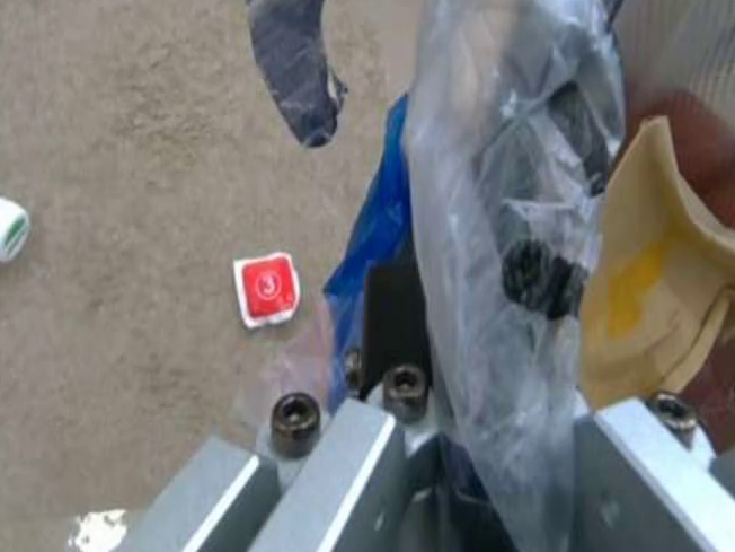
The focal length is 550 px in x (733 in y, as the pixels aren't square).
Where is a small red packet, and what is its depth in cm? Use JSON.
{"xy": [265, 280], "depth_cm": 44.1}
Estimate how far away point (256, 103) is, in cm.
50.3
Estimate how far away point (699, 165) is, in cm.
19.8
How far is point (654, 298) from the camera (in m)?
0.18
